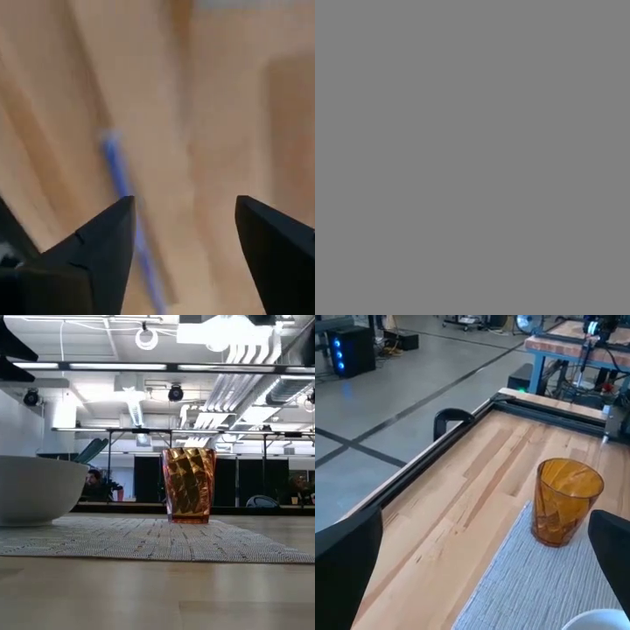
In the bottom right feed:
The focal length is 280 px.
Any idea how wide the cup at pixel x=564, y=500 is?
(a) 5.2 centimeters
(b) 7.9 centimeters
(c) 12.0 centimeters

b

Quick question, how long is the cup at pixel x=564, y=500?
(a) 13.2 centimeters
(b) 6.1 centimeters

a

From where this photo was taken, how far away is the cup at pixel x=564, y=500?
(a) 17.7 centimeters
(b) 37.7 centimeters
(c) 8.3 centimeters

b

